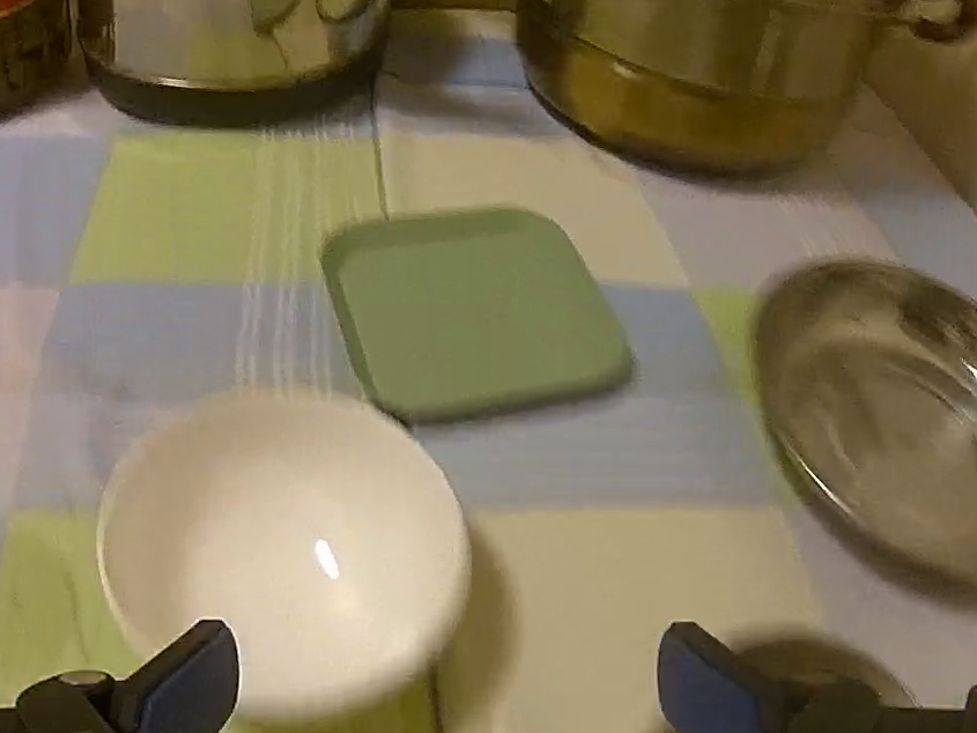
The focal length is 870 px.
If the white bowl located at [295, 520] gets towed away from the middle of the image, which side goes last, right or left? right
For the steel bowl located at [931, 437] to come early in a sideways sweep across the picture, which side should the sweep start on, right or left? right
